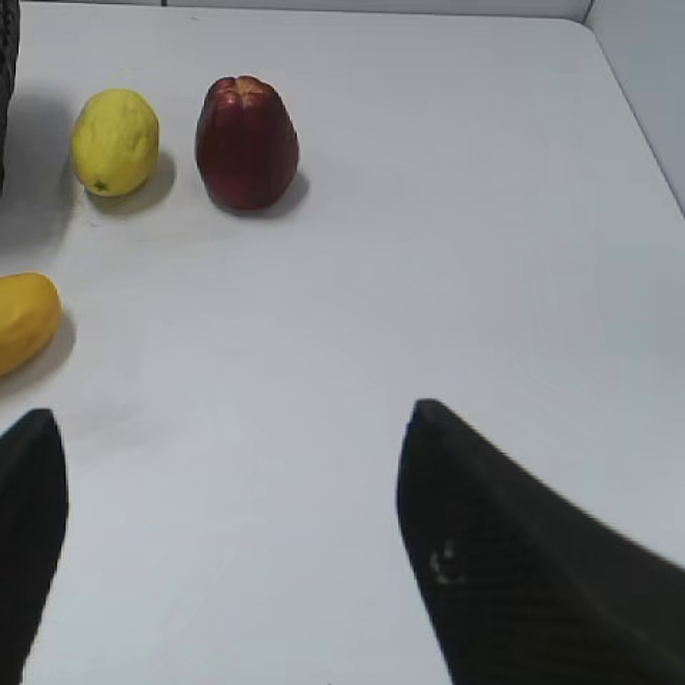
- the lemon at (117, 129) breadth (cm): 5.7
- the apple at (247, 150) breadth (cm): 6.9
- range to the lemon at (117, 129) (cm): 46.6
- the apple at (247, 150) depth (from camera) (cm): 45.7
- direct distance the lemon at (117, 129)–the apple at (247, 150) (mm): 88
